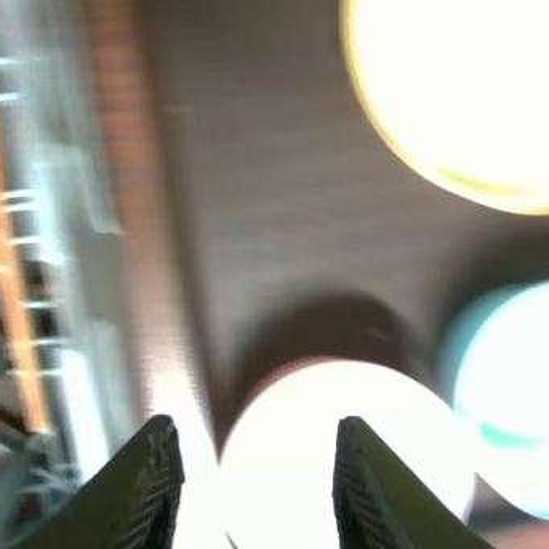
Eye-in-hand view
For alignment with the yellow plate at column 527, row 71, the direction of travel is right.
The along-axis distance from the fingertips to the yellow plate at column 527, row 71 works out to 22.8cm.
